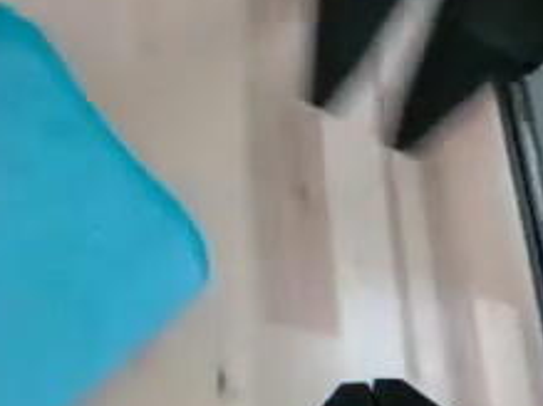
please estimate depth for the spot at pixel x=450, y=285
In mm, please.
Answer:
around 362 millimeters
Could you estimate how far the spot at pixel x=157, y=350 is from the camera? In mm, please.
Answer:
around 249 millimeters
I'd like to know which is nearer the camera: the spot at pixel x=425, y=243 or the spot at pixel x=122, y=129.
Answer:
the spot at pixel x=122, y=129
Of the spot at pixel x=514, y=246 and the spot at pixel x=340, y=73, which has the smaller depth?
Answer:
the spot at pixel x=340, y=73
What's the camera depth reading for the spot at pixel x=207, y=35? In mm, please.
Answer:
around 329 millimeters
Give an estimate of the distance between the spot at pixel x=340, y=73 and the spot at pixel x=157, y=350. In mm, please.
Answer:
around 101 millimeters
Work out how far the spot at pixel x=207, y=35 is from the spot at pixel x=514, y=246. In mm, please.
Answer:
around 196 millimeters
